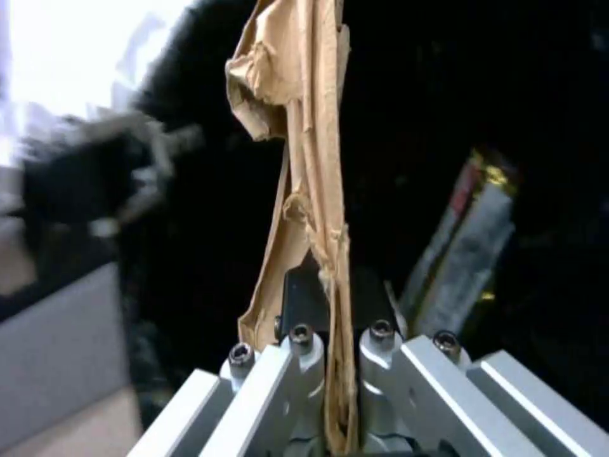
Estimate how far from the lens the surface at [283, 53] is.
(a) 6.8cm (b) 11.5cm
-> b
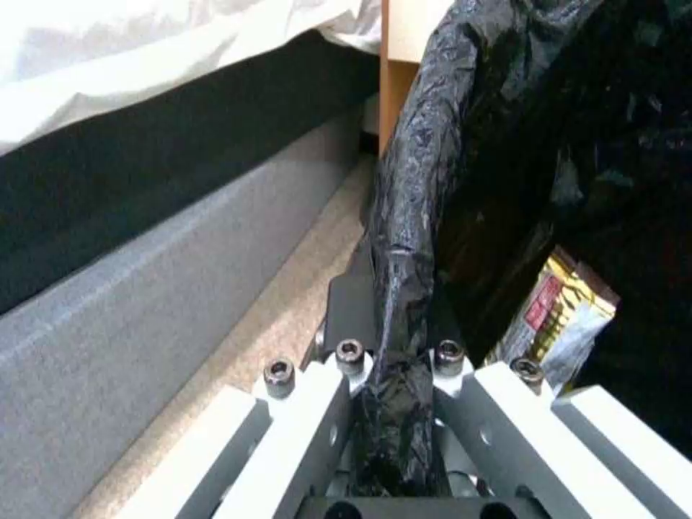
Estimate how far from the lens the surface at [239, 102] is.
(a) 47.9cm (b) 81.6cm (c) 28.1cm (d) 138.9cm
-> a
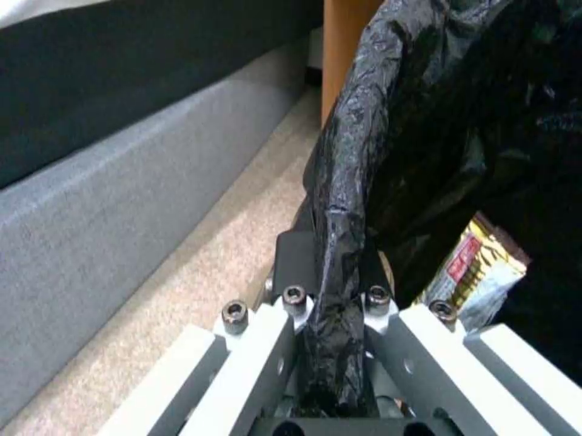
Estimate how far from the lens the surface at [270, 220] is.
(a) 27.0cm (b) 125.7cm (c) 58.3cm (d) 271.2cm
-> c
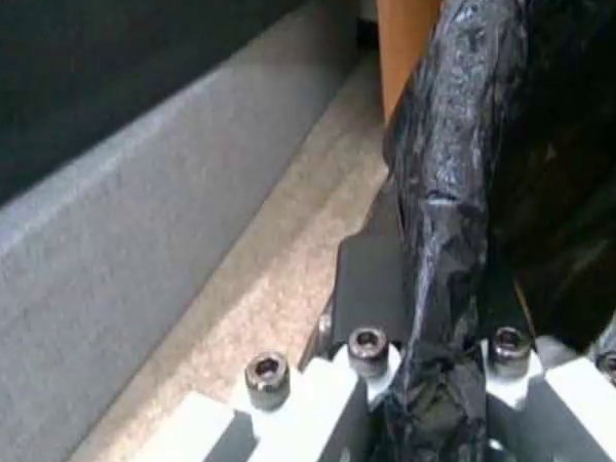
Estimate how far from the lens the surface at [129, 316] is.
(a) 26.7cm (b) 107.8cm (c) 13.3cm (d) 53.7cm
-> d
